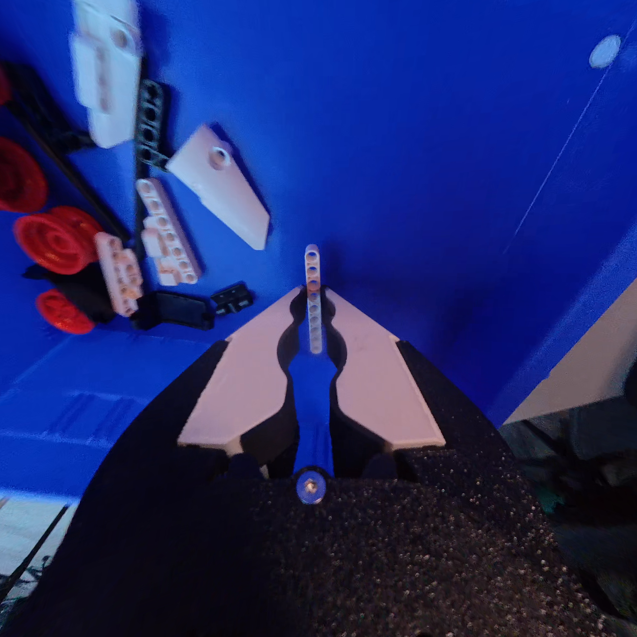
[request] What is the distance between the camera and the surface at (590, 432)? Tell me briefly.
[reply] Maybe 33.2 centimetres.
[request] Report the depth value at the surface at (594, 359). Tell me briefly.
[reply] Estimated at 18.6 centimetres.
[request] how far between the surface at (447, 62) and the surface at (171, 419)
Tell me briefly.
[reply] 15.5 centimetres
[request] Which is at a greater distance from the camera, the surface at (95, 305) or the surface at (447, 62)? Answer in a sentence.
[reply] That would be the surface at (95, 305).
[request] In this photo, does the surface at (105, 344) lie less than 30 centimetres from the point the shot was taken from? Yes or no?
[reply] Yes.
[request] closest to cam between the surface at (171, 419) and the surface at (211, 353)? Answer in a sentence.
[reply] Pretty sure it's the surface at (171, 419).
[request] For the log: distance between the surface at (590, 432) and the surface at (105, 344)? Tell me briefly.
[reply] Around 52.0 centimetres.
